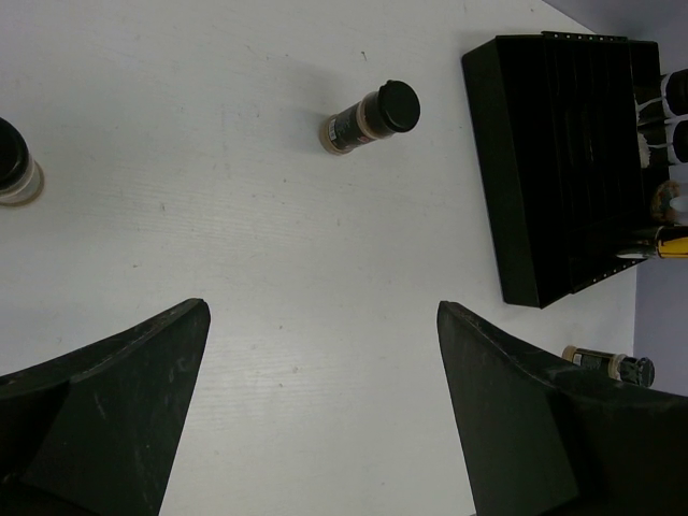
Operator: gripper aperture needed for the small bottle at (388, 112)?
Robot: Maybe 35 mm.
Operator: Depth of the small bottle at (388, 112) from the viewer?
Robot: It's 328 mm away.
